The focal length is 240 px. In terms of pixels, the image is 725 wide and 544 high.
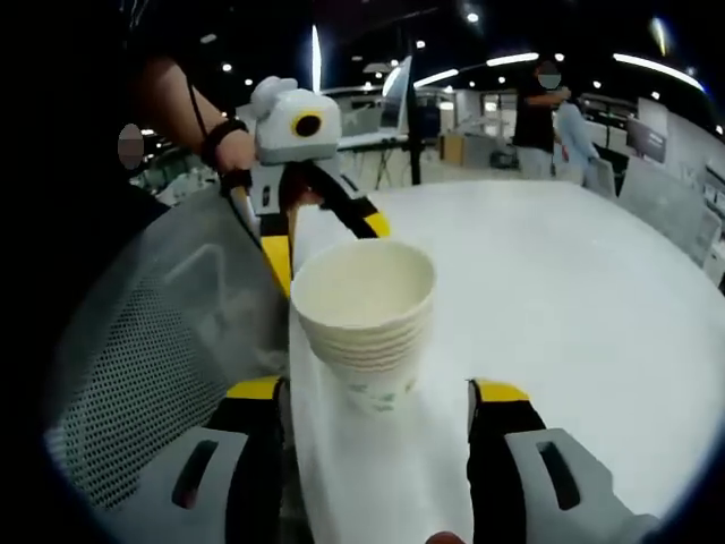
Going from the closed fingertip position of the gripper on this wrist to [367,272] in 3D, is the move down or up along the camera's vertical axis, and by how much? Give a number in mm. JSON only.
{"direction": "up", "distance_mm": 57}

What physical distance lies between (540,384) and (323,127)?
0.29 m

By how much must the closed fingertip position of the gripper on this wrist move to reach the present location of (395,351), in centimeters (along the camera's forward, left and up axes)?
(-2.7, 0.1, 2.2)

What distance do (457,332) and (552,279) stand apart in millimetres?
182

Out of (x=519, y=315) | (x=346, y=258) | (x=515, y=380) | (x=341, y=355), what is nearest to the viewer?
(x=341, y=355)

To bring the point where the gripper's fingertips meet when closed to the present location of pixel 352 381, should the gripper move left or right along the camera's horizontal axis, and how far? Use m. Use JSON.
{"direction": "left", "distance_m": 0.022}

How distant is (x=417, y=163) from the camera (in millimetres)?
749

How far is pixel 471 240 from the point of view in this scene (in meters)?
0.37

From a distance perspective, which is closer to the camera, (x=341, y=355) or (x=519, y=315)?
(x=341, y=355)

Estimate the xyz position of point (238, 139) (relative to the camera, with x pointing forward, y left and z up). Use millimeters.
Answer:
(219, 160, 161)

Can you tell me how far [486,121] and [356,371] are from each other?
605.8 centimetres

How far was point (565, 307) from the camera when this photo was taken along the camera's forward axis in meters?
0.22

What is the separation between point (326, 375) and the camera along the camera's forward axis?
7.61 inches

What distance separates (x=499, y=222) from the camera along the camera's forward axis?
16.74 inches

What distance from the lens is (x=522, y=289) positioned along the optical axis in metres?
0.26

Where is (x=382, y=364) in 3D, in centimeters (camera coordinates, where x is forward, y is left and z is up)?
(10.3, -0.4, -4.0)

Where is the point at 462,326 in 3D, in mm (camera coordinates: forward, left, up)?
(225, -90, -51)

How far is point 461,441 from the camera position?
0.13 meters

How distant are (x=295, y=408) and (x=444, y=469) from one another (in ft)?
0.41

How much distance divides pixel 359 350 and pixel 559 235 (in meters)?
0.48

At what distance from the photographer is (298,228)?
475mm

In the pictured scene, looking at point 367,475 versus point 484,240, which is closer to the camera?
point 367,475

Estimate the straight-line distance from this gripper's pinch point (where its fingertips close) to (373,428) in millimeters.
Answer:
63

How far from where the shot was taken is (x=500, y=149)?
413.6 centimetres

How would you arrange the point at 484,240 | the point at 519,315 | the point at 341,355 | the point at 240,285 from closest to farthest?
the point at 341,355 < the point at 519,315 < the point at 240,285 < the point at 484,240

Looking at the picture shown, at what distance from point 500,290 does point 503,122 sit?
5996 millimetres
